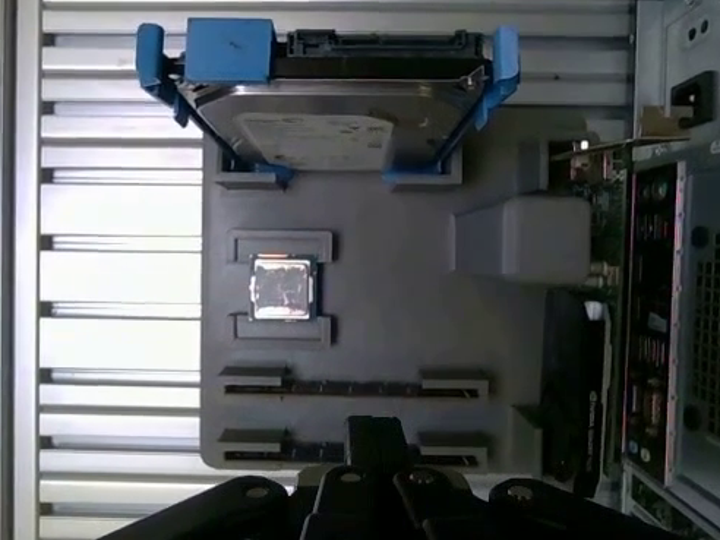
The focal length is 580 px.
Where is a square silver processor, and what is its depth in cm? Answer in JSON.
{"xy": [281, 286], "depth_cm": 31.6}
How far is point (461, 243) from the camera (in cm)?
30.5
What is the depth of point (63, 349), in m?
0.338
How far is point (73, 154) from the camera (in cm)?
33.6
